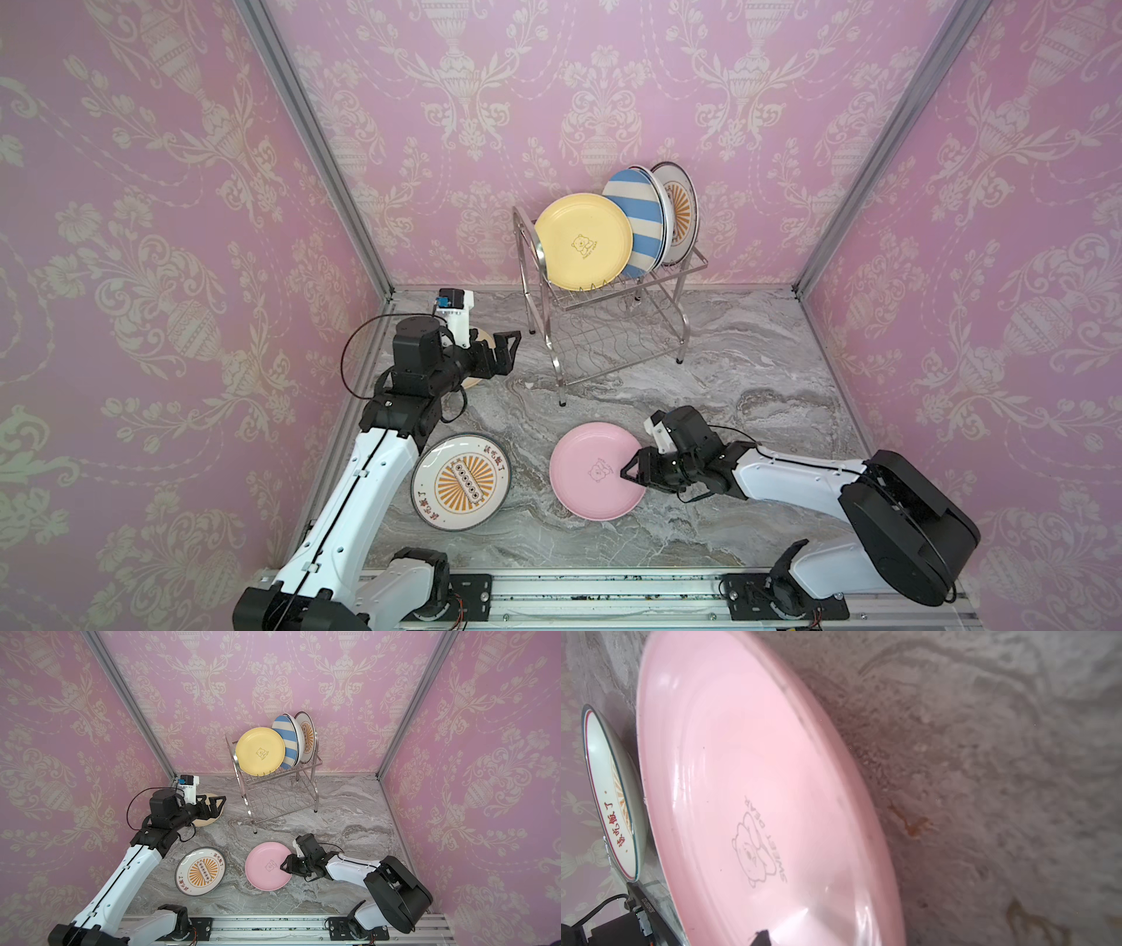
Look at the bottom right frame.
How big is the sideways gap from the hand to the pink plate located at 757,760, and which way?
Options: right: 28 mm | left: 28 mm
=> left: 28 mm
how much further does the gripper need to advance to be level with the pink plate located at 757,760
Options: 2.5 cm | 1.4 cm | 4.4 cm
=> 4.4 cm
